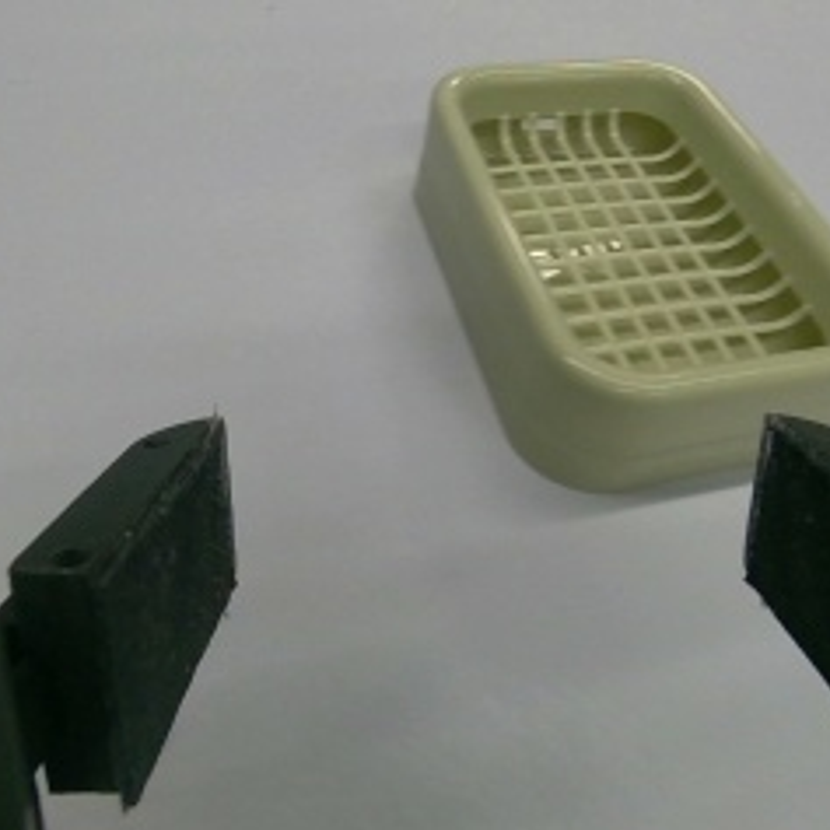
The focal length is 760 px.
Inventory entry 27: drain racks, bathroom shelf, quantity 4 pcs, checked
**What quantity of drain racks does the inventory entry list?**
The entry lists 4 pcs of drain racks.

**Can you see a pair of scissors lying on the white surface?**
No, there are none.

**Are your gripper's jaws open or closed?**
Wide open

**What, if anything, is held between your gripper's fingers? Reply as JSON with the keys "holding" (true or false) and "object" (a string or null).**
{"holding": false, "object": null}

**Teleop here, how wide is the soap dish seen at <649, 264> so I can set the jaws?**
In reality, the soap dish seen at <649, 264> is 9.1 cm wide.

